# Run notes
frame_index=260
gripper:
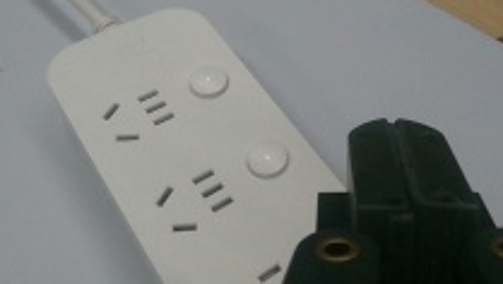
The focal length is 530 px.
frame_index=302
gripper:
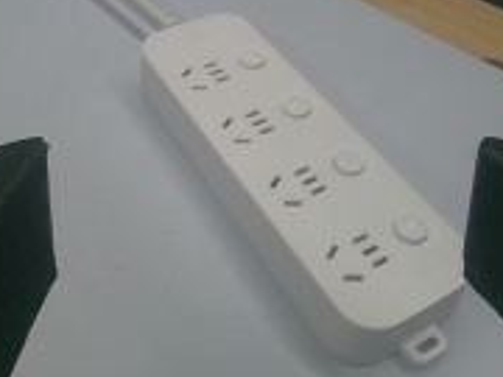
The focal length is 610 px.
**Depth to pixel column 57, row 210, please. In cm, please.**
28.7cm

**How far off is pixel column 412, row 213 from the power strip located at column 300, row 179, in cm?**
4.9cm

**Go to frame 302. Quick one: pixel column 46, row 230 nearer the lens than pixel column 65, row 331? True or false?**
true

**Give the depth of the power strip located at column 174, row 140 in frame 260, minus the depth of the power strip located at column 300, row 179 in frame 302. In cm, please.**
-8.2cm

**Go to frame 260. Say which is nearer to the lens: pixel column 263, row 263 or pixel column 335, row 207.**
pixel column 335, row 207

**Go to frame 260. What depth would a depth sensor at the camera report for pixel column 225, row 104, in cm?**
20.2cm

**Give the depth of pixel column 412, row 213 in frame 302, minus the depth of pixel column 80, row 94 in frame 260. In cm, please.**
6.4cm

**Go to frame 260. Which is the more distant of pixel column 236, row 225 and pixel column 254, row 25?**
pixel column 254, row 25

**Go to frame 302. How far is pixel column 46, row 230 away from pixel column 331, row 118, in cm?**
22.5cm

